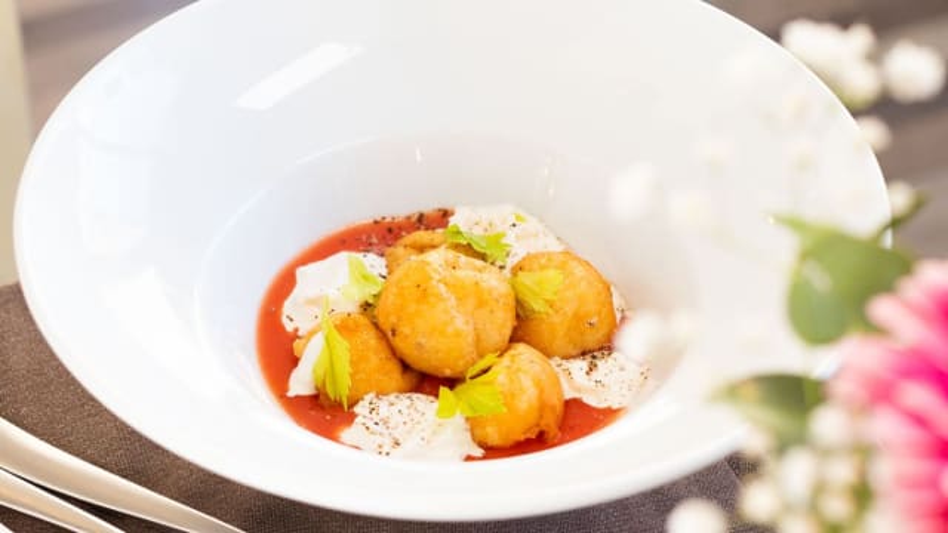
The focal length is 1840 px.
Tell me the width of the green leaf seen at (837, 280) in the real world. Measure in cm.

2.7 cm

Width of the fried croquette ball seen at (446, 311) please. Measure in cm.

4.1 cm

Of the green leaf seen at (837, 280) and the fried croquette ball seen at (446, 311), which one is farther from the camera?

The fried croquette ball

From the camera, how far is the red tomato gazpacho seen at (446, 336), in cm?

53.5 cm

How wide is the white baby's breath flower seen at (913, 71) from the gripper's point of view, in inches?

0.5 in

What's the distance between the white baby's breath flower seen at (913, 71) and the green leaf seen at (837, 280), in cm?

4.3 cm

